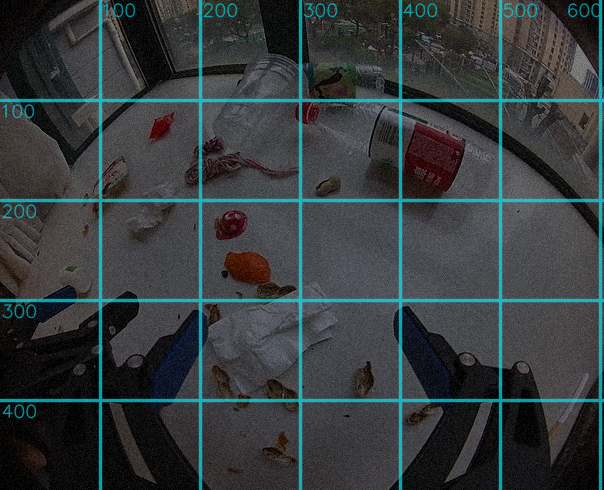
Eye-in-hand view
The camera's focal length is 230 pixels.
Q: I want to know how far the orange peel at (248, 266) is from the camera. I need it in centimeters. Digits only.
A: 18.7
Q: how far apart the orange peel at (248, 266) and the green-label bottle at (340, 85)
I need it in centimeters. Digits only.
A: 27.0
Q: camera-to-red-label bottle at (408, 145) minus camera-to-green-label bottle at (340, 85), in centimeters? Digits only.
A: -7.8
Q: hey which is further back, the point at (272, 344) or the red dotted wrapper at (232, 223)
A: red dotted wrapper at (232, 223)
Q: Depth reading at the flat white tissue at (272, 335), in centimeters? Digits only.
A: 16.4
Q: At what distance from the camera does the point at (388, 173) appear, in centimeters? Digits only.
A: 22.7
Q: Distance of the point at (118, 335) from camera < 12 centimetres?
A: No.
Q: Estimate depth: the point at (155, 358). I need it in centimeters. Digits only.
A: 6.8
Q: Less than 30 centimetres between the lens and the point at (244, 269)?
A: Yes.
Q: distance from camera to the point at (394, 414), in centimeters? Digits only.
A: 13.0
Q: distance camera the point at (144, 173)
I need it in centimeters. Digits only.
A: 27.7
